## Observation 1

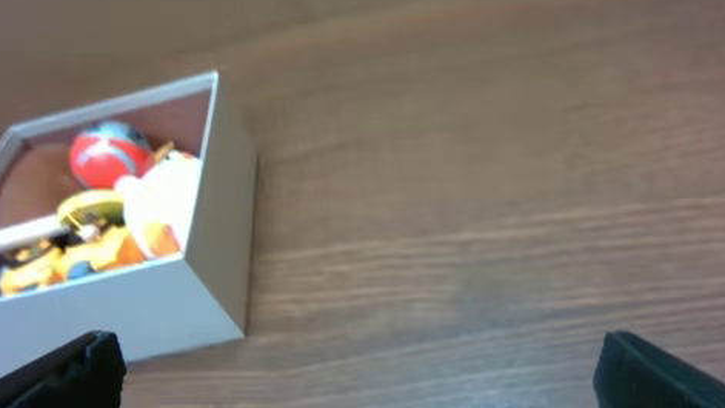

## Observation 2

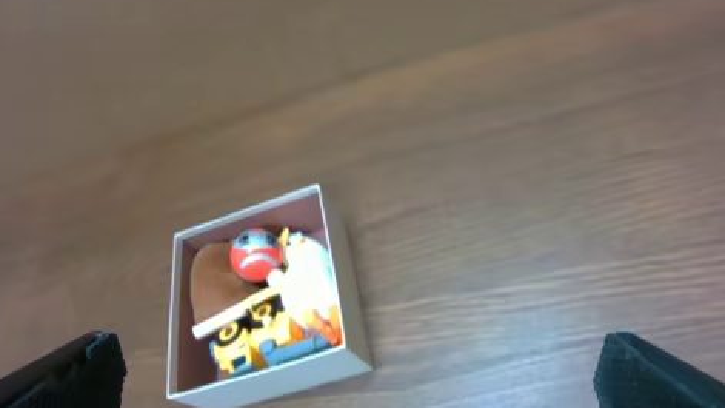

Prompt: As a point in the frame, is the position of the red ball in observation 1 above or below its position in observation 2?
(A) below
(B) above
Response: B

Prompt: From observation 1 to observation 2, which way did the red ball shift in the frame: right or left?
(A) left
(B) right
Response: B

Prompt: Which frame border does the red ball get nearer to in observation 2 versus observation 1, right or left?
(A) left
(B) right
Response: B

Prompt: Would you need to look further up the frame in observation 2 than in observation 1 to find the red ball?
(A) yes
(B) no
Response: B

